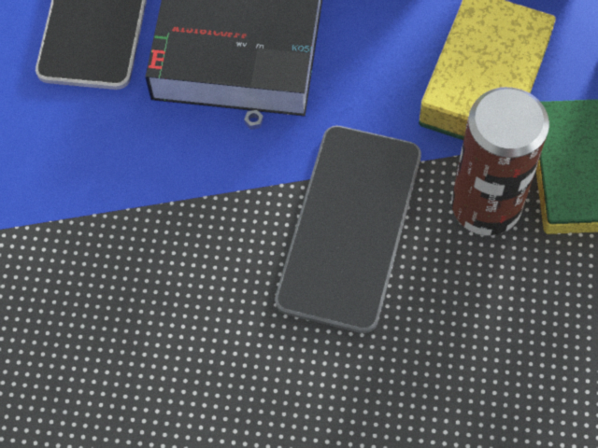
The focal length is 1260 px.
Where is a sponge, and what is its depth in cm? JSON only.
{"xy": [484, 60], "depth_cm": 96.8}
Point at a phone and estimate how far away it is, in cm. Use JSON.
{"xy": [348, 230], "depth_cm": 94.0}
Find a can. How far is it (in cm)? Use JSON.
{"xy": [498, 160], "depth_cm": 83.2}
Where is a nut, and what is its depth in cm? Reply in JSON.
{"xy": [253, 115], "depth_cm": 98.8}
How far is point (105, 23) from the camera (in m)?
1.020
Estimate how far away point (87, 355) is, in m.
0.912
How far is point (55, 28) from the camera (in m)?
1.019
